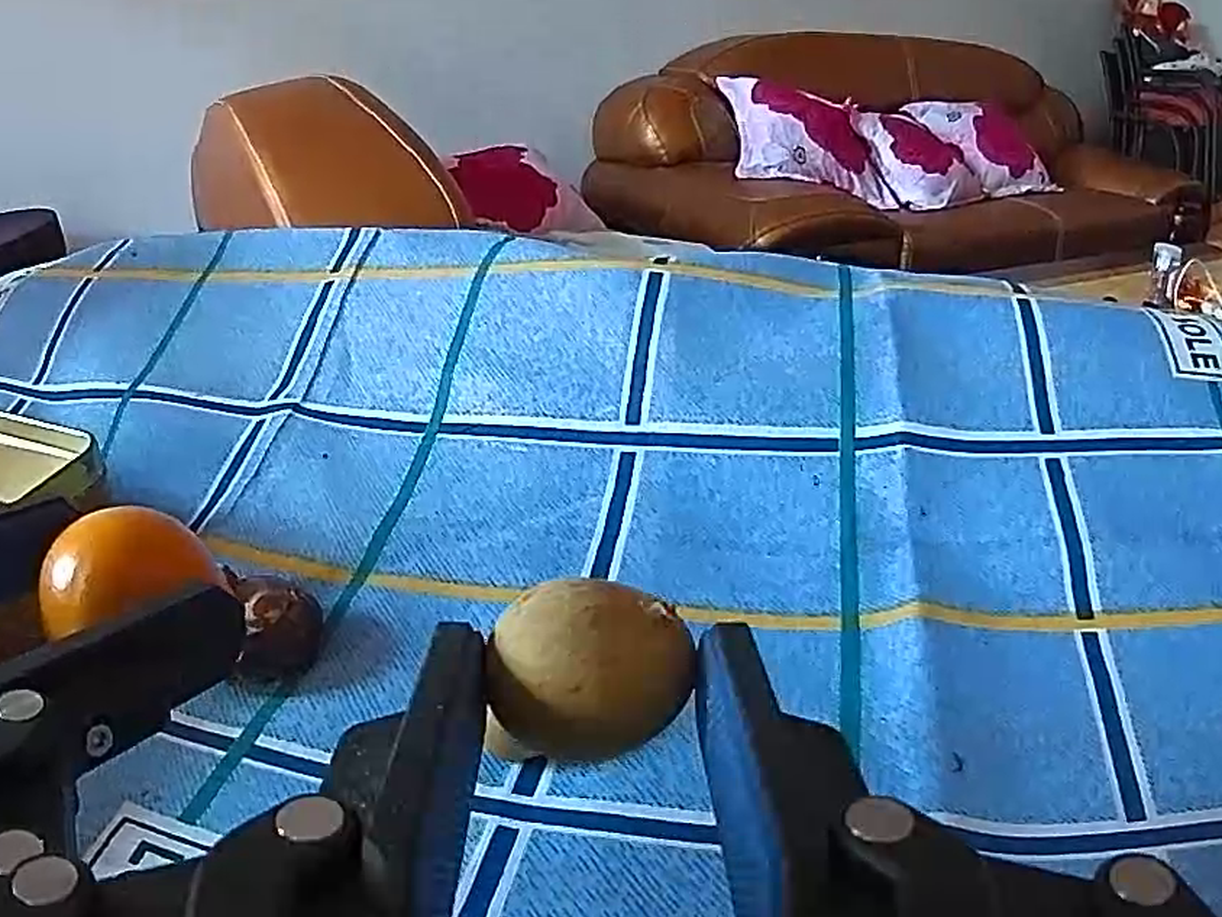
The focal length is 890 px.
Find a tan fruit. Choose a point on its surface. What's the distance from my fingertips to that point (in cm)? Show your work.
Where the fingertips would meet: pixel (590, 665), depth ≈ 12.9 cm
Tan fruit: pixel (594, 668), depth ≈ 11.2 cm
Forward = object depth − fingertip depth = 11.2 − 12.9 = -1.7 cm
Right of the fingertips ≈ 0.0 cm
Down from the fingertips ≈ -0.5 cm
Distance = √(forward² + right² + down²) = √((-1.7)² + 0.0² + (-0.5)²) = 1.8 cm
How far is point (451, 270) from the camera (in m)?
0.39
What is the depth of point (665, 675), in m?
0.11
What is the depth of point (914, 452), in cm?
29.7
